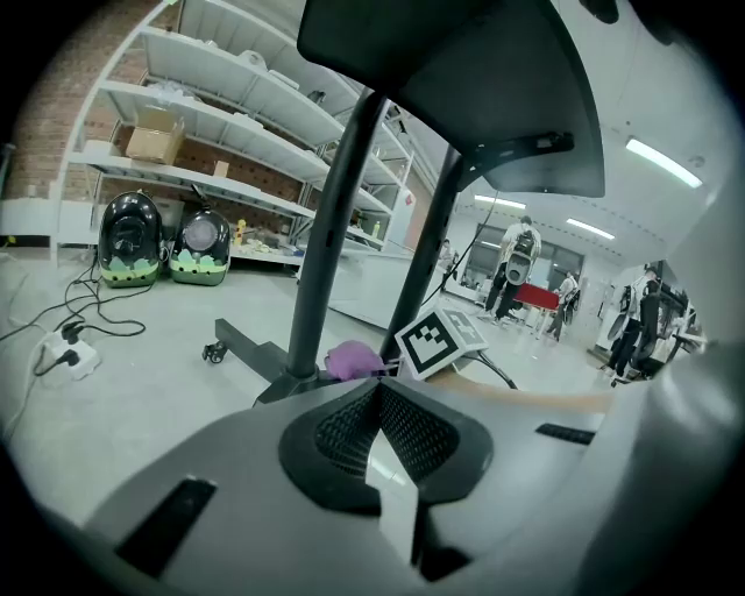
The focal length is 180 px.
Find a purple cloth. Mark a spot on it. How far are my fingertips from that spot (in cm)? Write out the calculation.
Where the fingertips would meet: pixel (387, 374), depth ≈ 11.0 cm
Purple cloth: pixel (350, 361), depth ≈ 28.2 cm
Ahead = object depth − fingertip depth = 28.2 − 11.0 = 17.2 cm
Right of the fingertips ≈ -4.8 cm
Down from the fingertips ≈ 6.0 cm
Distance = √(ahead² + right² + down²) = √(17.2² + (-4.8)² + 6.0²) = 18.8 cm
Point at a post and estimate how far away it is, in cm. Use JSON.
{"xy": [345, 175], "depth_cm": 20.8}
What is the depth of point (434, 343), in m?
0.18
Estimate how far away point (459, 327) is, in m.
0.18
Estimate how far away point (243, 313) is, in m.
0.66
